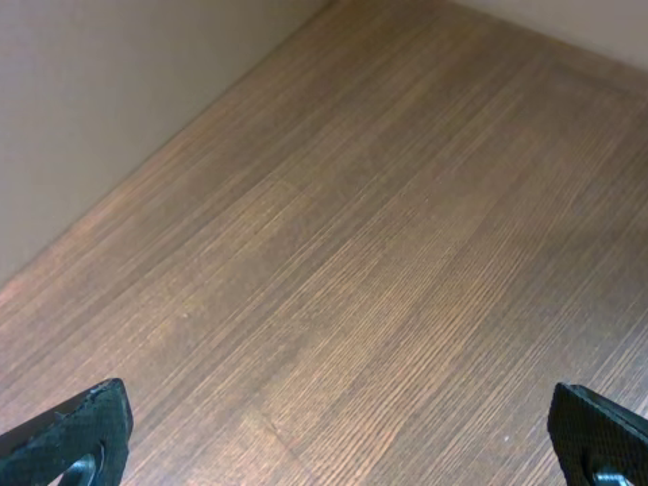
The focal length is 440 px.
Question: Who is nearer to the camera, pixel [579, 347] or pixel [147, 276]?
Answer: Pixel [579, 347]

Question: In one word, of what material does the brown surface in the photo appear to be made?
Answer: Wood

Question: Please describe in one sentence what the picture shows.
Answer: The picture shows an empty brown wood-grain surface bordered by plain pale surfaces at the top, with two dark gripper fingers at the lower corners.

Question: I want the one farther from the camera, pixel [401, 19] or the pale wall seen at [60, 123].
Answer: Pixel [401, 19]

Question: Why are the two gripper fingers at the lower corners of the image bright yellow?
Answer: The gripper fingers are not bright yellow; they are dark, nearly black.

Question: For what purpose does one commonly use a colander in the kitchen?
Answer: A colander is commonly used to drain water from foods such as pasta or washed vegetables.

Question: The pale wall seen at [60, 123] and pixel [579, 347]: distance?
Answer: 484 millimetres

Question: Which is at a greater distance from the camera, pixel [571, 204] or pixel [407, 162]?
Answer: Pixel [407, 162]

